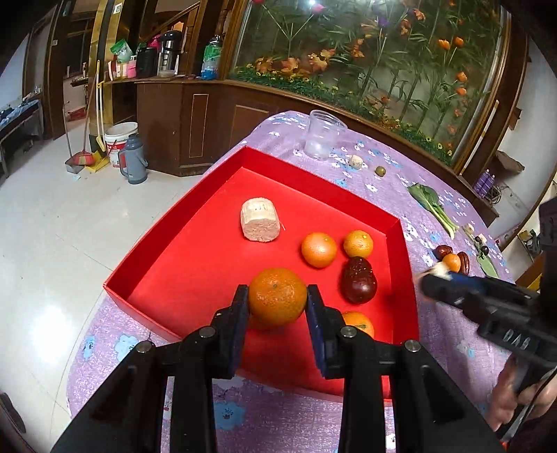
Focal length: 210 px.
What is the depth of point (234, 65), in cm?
106.1
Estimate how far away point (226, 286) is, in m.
0.162
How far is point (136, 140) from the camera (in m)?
1.131
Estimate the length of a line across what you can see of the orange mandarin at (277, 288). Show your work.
Actual span ≈ 3.6 cm
Edges: (277, 267), (277, 327)
Span in the image = 327 - 267 = 60 px
